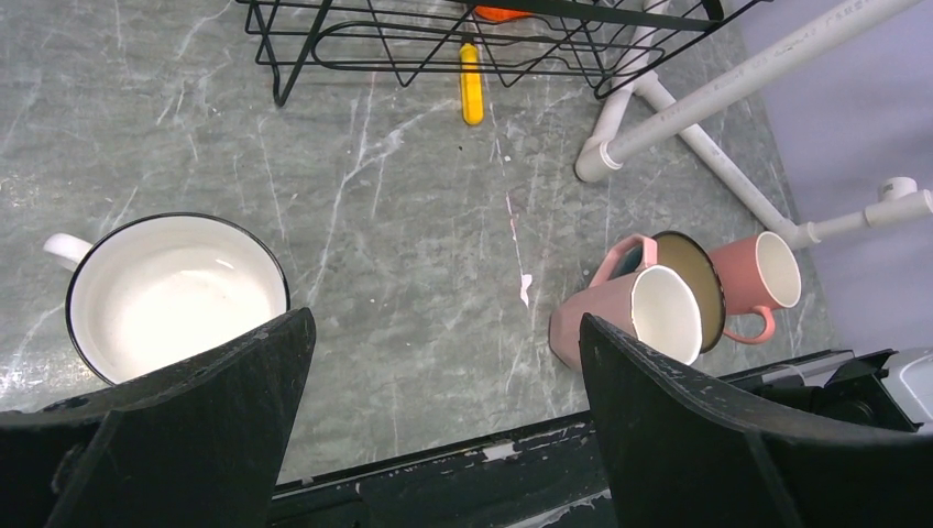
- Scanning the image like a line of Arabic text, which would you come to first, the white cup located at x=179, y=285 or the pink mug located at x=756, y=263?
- the pink mug
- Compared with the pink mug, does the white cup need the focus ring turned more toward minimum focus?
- yes
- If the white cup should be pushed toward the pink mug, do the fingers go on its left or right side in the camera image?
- left
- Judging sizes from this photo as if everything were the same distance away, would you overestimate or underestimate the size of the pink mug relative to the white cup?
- underestimate
